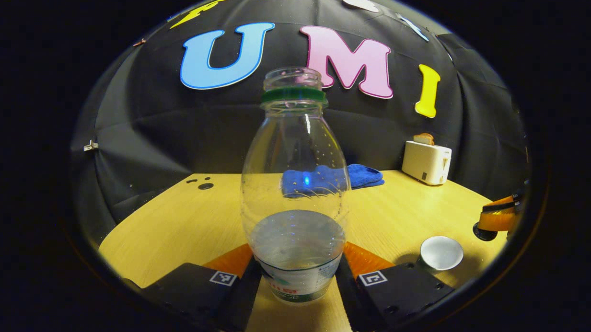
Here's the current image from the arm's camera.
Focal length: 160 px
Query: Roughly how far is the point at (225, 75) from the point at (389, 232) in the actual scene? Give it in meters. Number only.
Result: 0.594
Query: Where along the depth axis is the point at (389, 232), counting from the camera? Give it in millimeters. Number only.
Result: 218
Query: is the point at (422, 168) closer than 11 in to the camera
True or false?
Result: false
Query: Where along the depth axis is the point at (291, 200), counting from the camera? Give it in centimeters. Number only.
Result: 6.7
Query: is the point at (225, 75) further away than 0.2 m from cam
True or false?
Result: true
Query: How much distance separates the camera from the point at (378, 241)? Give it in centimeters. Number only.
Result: 20.2
